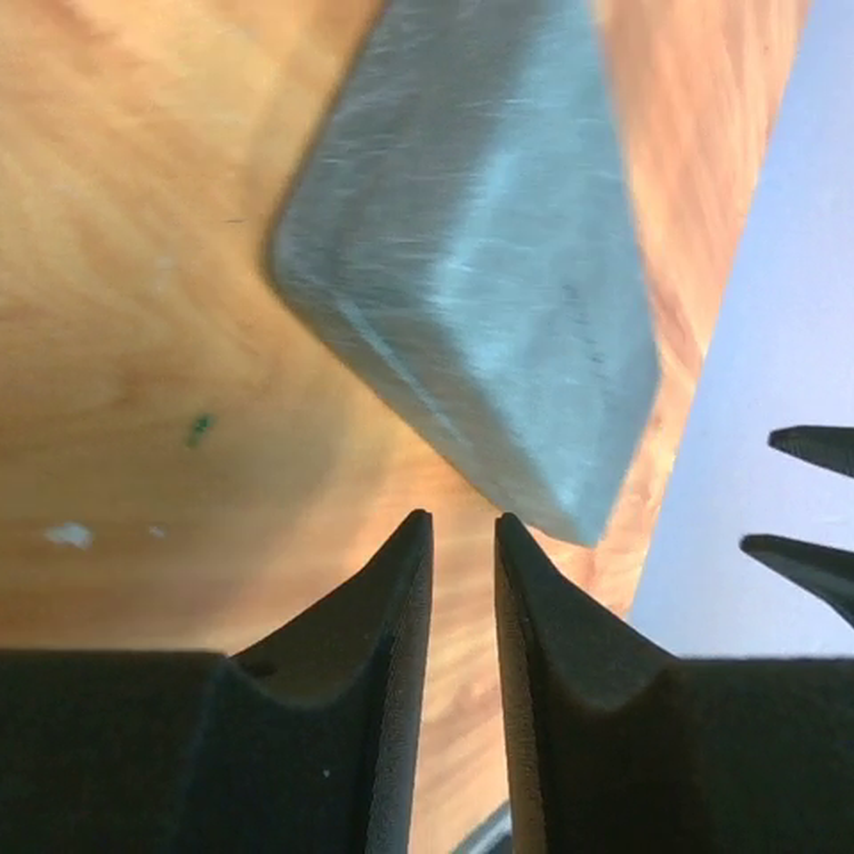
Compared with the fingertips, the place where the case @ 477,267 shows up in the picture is higher.
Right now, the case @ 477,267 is 2 inches from the gripper tips.
